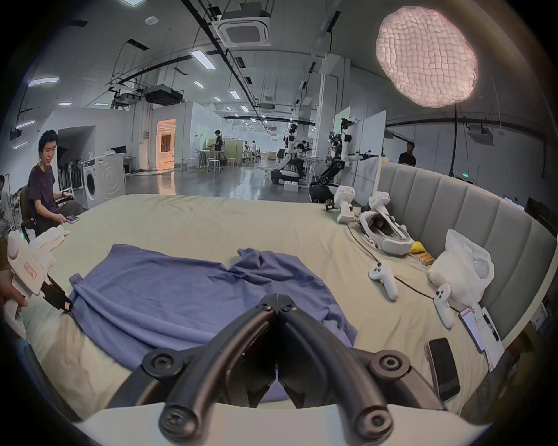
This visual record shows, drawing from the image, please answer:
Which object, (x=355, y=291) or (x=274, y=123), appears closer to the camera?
(x=355, y=291)

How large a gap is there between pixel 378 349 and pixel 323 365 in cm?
30.4

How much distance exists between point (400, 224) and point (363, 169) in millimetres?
2463

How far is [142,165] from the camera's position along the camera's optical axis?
5.142 m

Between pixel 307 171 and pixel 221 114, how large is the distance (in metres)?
5.189

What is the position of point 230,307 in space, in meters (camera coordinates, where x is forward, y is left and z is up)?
(0.294, 0.097, -0.170)

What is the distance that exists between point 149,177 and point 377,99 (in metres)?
9.287

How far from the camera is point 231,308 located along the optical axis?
0.293 metres

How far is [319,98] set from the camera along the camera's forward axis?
4.737m

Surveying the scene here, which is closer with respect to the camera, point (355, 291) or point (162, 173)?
point (355, 291)

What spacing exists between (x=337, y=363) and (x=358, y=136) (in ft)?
12.602

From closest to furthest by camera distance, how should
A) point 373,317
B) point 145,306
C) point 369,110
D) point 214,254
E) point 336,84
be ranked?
point 145,306 < point 373,317 < point 214,254 < point 336,84 < point 369,110

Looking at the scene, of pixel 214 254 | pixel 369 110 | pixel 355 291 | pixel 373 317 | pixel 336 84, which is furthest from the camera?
pixel 369 110

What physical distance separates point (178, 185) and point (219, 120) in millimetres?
4691

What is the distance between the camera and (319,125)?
4.987 meters

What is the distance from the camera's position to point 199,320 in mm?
252

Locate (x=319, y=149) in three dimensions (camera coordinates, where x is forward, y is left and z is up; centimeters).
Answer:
(524.0, -140.2, 255.8)

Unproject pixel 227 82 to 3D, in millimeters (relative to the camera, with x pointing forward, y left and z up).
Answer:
(4883, 2089, 5696)

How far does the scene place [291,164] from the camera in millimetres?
4024

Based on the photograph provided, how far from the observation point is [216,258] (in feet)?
1.429

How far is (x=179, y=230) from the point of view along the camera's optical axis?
548 mm

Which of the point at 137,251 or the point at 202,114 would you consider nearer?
the point at 137,251

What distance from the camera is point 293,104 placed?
20.369 feet
